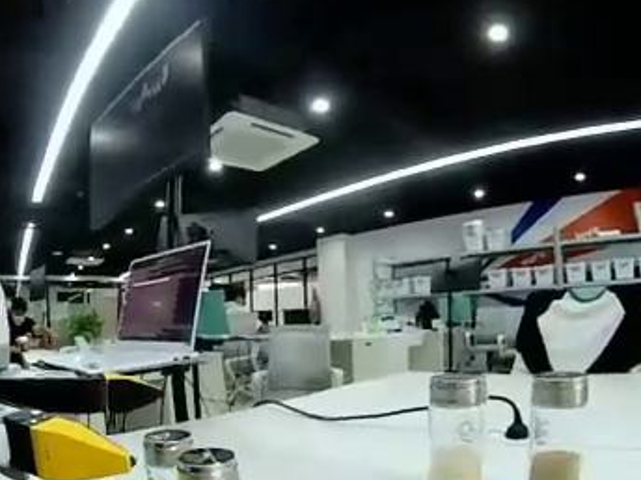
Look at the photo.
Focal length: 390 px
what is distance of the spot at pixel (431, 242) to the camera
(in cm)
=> Around 553 cm.
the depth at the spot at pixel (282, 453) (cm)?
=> 48 cm from the camera.
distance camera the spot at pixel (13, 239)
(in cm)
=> The depth is 467 cm.
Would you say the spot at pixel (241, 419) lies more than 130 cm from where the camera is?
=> No
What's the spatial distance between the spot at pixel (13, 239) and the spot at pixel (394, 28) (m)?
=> Roughly 5.71 m in a straight line.
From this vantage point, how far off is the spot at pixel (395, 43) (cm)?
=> Approximately 270 cm.
